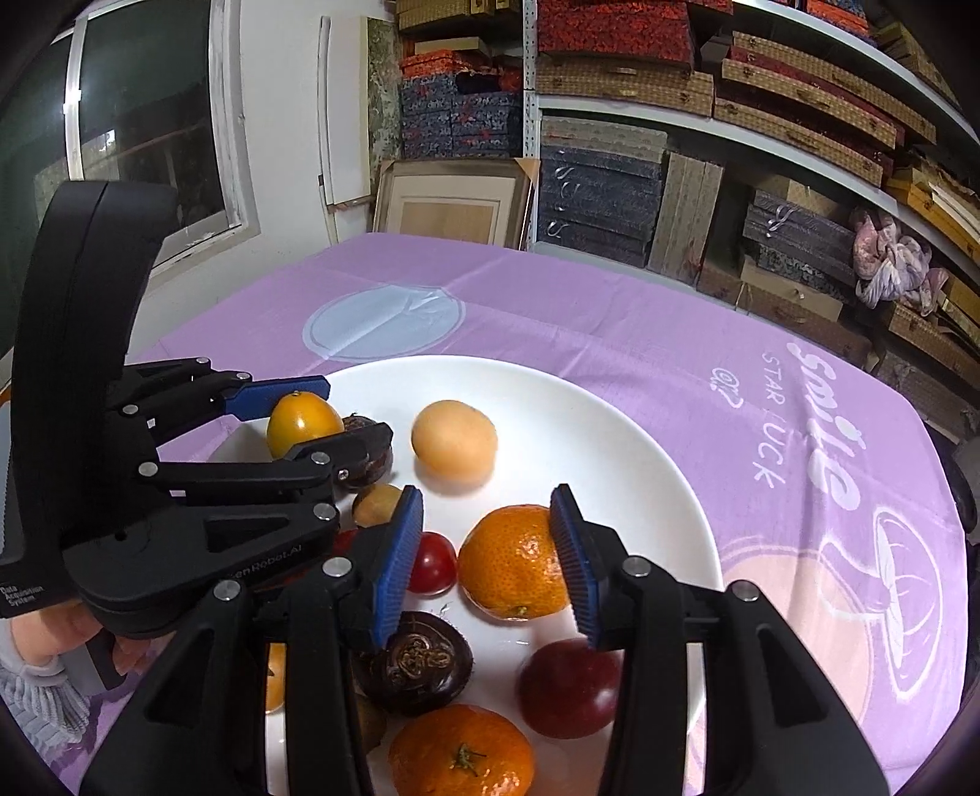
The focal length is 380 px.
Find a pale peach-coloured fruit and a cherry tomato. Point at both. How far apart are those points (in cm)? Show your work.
Pale peach-coloured fruit: at (454, 444), depth ≈ 17.7 cm
Cherry tomato: at (432, 564), depth ≈ 13.9 cm
Difference in the image plane ≈ 4.5 cm
Depth difference = 17.7 - 13.9 = 3.8 cm
Distance = √(difference in the image plane² + depth difference²) = √(4.5² + 3.8²) = 5.9 cm
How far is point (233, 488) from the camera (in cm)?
9.4
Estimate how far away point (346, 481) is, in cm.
18.0
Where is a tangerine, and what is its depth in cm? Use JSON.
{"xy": [515, 561], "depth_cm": 11.8}
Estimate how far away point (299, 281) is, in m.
0.450
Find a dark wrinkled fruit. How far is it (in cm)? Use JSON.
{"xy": [423, 662], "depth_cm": 10.8}
